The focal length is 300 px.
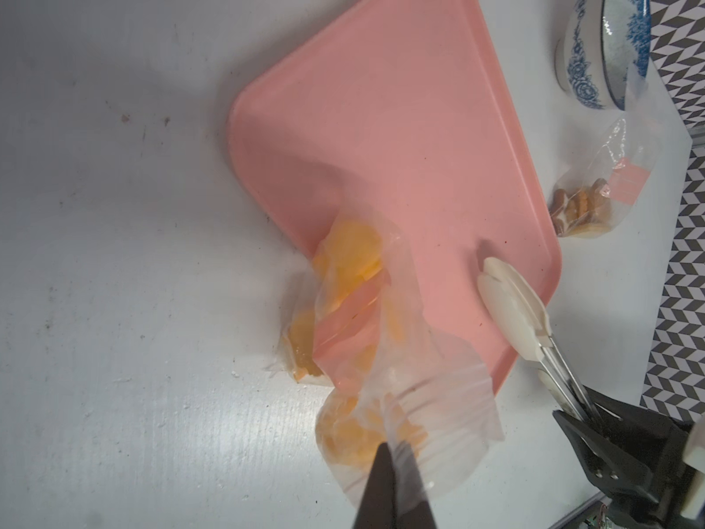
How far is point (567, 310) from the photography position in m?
0.371

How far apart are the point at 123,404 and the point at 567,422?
0.354 metres

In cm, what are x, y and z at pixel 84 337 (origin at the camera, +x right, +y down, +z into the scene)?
(-12.3, 3.2, 14.5)

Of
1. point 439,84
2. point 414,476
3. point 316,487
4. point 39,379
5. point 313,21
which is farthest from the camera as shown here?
point 439,84

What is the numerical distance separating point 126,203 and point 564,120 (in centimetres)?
41.4

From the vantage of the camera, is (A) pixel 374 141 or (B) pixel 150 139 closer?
(B) pixel 150 139

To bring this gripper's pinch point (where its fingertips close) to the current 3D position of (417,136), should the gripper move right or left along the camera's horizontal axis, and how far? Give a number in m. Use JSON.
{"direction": "right", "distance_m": 0.043}

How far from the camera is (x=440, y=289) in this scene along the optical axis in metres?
0.251

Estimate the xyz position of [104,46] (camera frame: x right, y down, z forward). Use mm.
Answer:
(-106, -88, 142)

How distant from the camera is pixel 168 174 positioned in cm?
15.6

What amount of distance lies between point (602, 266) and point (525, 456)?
0.284 metres

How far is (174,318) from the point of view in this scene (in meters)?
0.162

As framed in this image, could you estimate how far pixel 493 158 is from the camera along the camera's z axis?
0.891ft

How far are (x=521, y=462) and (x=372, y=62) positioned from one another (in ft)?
1.450

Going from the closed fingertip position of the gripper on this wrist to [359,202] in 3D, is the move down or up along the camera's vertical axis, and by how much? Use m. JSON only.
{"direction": "up", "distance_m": 0.095}

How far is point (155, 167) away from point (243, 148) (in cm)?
4.2

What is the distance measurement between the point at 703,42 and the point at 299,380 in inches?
30.33

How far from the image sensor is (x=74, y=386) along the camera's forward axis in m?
0.144

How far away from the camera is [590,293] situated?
40.6 cm

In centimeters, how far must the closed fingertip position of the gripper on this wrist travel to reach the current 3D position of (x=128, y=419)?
13.7

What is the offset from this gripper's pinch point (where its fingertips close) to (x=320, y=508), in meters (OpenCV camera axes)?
(-0.031, 0.115, 0.122)

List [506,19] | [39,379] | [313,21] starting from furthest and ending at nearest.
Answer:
1. [506,19]
2. [313,21]
3. [39,379]

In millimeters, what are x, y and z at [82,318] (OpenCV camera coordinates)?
(-122, 23, 144)

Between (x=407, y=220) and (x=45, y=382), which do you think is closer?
(x=45, y=382)

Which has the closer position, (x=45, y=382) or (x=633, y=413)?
(x=45, y=382)

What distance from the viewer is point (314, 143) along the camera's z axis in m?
0.188

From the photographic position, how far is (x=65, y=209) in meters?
0.140
